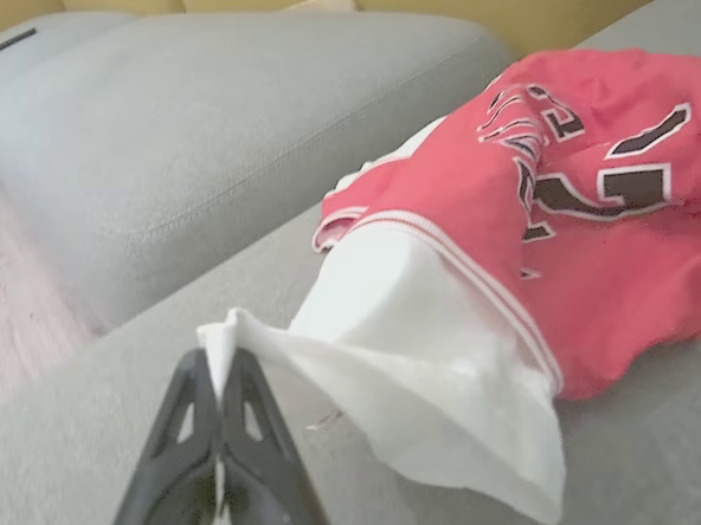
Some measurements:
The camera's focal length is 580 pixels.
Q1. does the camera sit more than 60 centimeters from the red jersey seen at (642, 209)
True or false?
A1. false

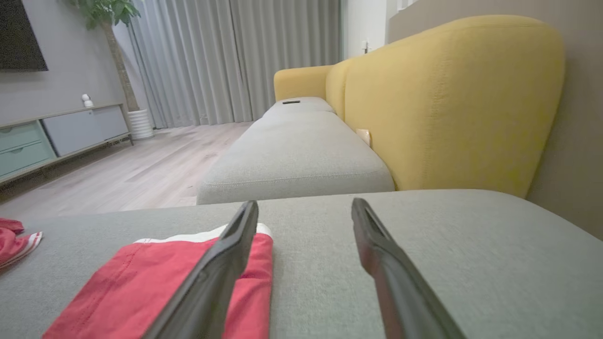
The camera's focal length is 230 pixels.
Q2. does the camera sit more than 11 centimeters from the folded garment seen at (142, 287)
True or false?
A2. true

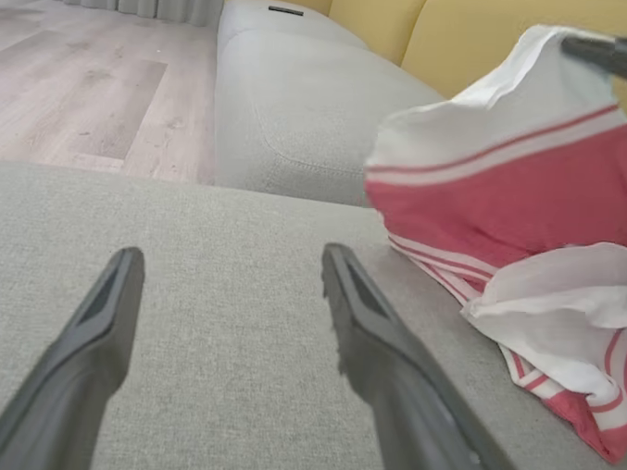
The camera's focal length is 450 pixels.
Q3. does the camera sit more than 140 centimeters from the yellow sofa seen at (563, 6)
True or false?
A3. false

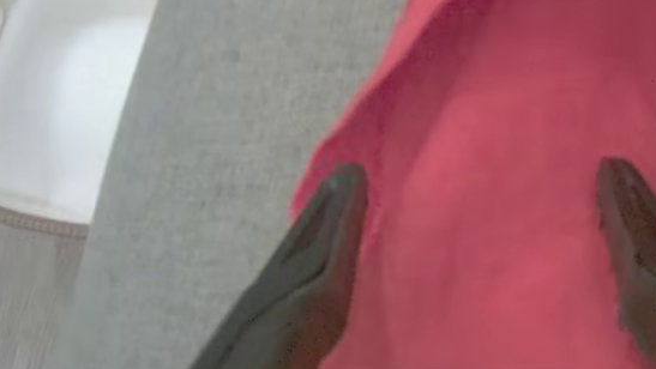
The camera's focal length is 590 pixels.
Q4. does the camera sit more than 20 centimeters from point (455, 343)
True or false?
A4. false

